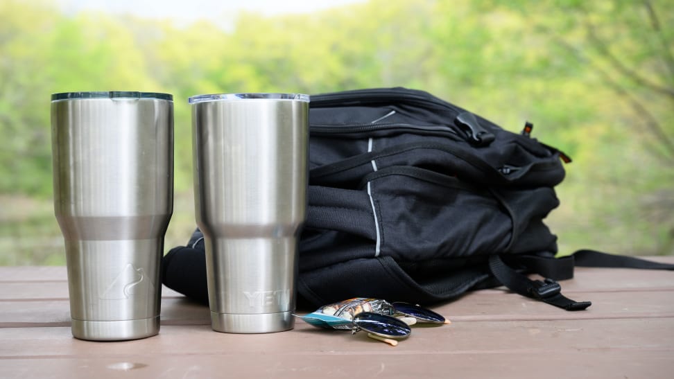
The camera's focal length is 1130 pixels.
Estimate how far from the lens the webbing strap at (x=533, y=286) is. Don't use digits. One hundred seventeen centimetres.
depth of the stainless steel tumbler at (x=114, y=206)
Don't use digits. Ninety-two centimetres.
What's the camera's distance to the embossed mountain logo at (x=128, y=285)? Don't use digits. Ninety-four centimetres.
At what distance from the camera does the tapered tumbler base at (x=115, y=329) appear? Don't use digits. Ninety-five centimetres.
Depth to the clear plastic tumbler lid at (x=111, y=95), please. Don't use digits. Ninety-two centimetres.
